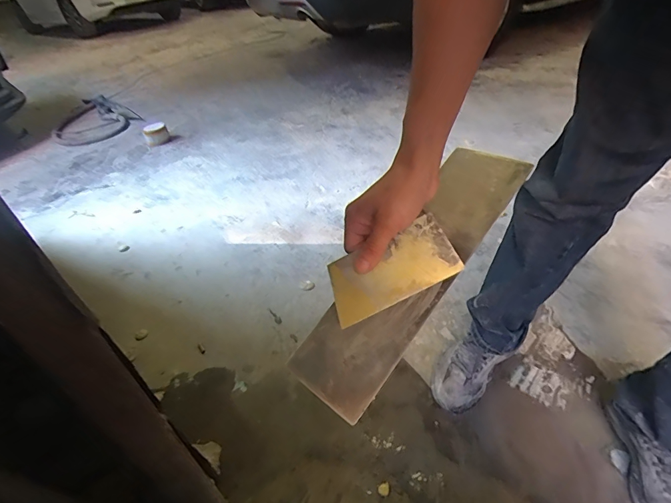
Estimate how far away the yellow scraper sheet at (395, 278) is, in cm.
40.5
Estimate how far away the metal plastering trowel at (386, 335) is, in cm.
41.3
